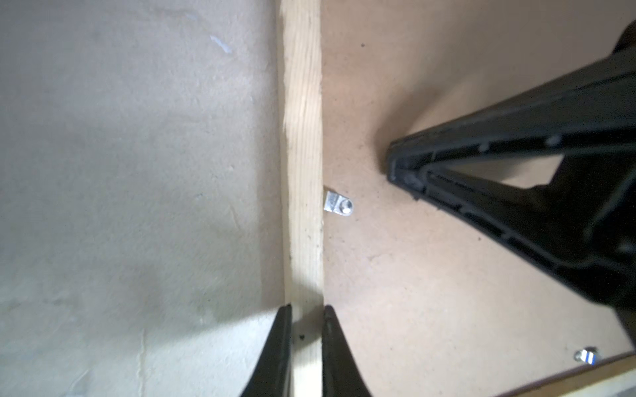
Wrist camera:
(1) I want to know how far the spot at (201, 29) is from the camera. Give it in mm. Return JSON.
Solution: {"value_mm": 88}
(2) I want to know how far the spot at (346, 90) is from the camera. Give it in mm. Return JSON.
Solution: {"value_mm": 102}
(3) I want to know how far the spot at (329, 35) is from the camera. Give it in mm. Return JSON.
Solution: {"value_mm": 98}
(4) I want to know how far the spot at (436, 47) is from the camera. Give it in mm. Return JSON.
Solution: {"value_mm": 111}
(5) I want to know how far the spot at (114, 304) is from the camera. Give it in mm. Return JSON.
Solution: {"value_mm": 93}
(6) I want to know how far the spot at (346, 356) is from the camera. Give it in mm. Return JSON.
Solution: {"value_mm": 66}
